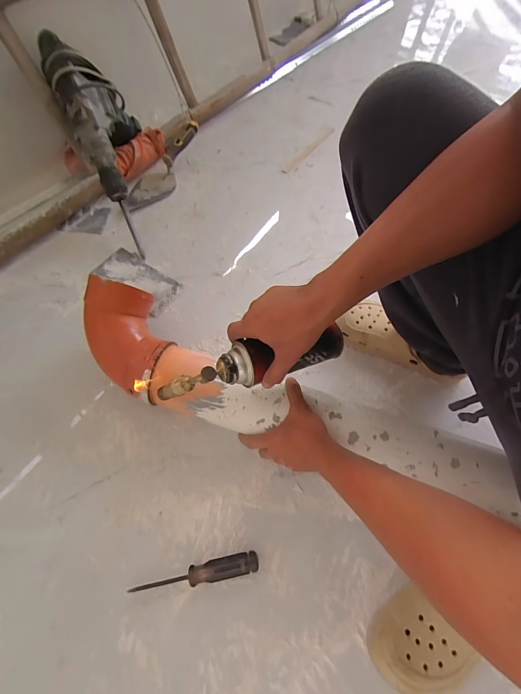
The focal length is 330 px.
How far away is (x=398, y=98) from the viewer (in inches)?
13.46

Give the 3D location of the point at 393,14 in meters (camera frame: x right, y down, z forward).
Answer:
(0.645, -1.611, 1.594)

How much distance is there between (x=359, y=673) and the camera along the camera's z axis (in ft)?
1.477

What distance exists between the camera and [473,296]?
0.384 metres

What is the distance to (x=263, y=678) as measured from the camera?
44.4cm

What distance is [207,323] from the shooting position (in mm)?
706

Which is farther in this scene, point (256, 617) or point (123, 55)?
point (123, 55)

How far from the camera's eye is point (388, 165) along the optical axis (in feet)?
1.245

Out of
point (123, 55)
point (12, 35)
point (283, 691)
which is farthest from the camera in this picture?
point (123, 55)

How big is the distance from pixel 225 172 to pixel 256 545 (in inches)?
37.67

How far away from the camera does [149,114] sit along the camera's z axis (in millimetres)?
1079

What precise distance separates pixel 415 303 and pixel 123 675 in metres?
0.675

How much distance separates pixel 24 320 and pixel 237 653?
0.719 meters

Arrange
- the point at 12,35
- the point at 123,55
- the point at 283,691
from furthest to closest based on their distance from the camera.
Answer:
1. the point at 123,55
2. the point at 12,35
3. the point at 283,691

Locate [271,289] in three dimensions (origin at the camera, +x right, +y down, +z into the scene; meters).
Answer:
(0.014, -0.073, 0.417)

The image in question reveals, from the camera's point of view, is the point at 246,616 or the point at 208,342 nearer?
the point at 246,616

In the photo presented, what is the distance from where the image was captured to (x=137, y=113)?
106.7cm

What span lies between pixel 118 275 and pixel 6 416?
360 millimetres

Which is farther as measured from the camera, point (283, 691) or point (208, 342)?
point (208, 342)

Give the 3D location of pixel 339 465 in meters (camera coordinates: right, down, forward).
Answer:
(0.094, 0.141, 0.390)

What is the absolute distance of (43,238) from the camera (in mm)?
796

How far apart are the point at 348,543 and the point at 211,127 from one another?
112.4 cm

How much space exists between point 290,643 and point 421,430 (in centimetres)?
35.8
